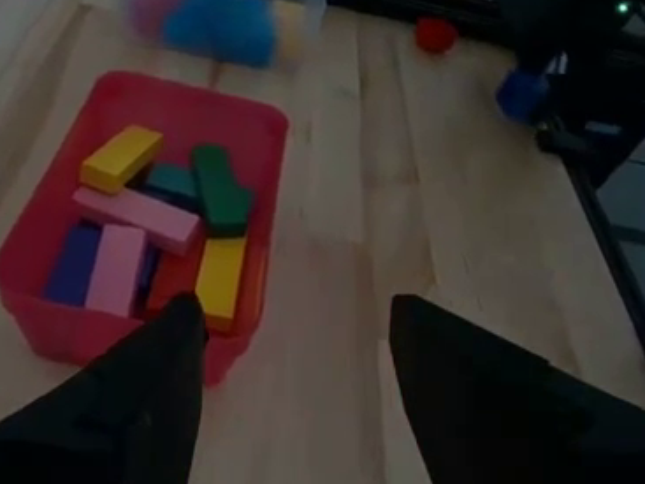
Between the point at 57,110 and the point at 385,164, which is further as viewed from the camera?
the point at 385,164

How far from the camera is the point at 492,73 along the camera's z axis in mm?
635

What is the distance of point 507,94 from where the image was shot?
0.579 metres

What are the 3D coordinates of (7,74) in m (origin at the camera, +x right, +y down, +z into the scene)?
(-0.252, -0.134, 0.423)

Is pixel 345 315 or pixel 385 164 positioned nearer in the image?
pixel 345 315

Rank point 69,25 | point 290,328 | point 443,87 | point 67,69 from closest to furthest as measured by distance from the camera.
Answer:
point 290,328
point 67,69
point 69,25
point 443,87

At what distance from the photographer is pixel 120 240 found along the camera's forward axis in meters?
0.309

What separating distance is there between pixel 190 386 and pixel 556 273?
1.352 ft

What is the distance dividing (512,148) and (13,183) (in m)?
0.428

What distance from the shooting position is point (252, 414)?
306 mm

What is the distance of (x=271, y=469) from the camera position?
0.291 m

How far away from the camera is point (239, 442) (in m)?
0.294

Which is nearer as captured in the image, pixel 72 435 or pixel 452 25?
pixel 72 435

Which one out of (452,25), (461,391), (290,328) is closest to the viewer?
(461,391)

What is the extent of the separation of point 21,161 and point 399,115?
328mm

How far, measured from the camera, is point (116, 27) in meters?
0.505

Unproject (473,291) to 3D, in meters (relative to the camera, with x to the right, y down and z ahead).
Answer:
(0.104, 0.034, 0.414)

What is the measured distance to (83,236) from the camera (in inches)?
12.61

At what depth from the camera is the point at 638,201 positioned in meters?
2.172

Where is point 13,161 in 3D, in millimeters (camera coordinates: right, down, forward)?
(-214, -56, 368)

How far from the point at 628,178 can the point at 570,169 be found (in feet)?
6.359

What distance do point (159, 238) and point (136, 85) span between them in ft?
0.362
